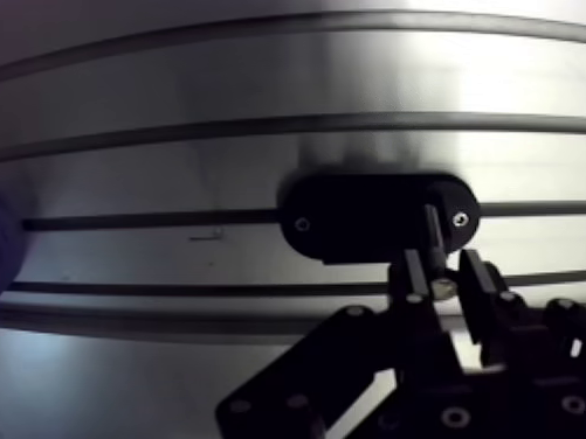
nearest pick (the black oval holder at column 359, row 216, the thin dark bolt at column 432, row 231)	The thin dark bolt.
the black oval holder at column 359, row 216 maximum length	104 millimeters.
the black oval holder at column 359, row 216 width estimate	45 millimeters.
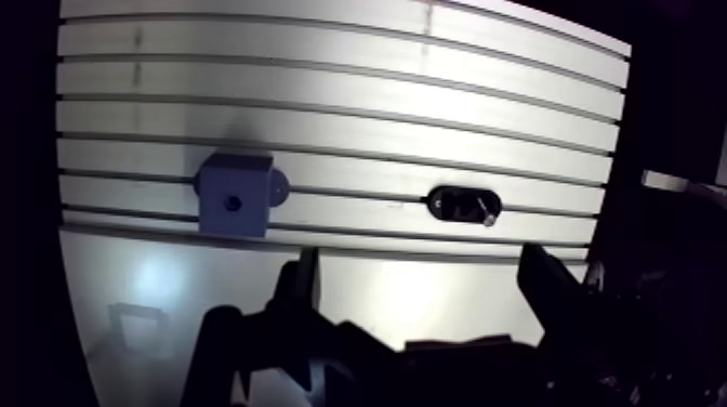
nearest pick (the blue-grey block at column 233, row 195, the black oval holder at column 438, row 202)	The blue-grey block.
